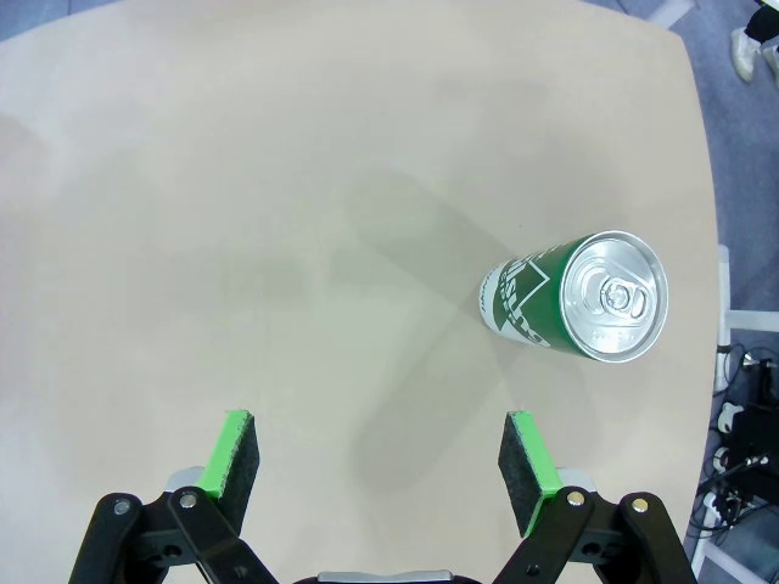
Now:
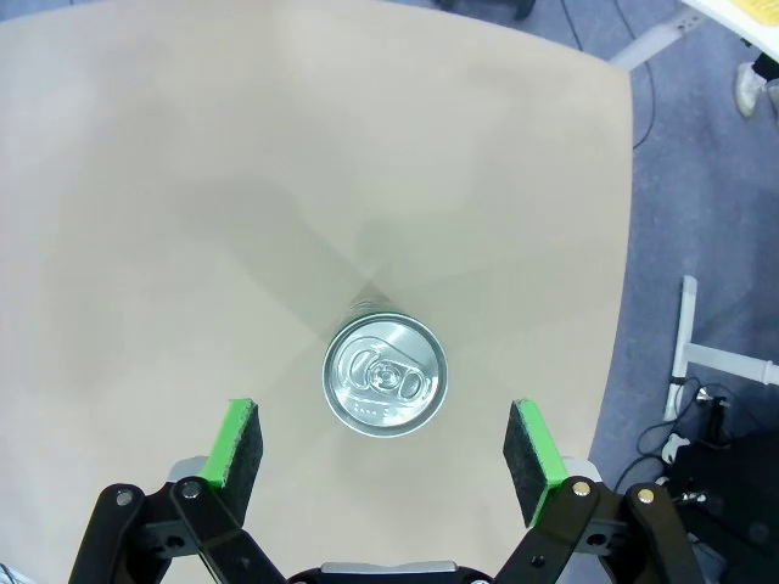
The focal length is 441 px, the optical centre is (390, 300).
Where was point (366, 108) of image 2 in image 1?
[463, 74]
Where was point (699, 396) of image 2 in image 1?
[745, 361]
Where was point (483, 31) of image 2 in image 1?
out of view
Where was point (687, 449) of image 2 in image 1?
[742, 415]
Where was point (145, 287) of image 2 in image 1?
[246, 278]
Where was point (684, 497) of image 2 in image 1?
[748, 461]
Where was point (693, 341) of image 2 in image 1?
[732, 308]
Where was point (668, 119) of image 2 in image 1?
hidden
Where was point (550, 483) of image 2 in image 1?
on the gripper
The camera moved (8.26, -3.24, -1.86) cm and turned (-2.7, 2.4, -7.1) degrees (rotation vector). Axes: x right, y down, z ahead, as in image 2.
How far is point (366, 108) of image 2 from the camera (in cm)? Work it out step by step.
Match in image 1: (463, 74)
Lens distortion: too large to triangulate
Depth by eye ≈ 31.5 cm
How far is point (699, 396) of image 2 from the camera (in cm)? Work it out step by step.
Match in image 1: (745, 361)
Lens distortion: too large to triangulate
Depth by eye ≈ 134.8 cm
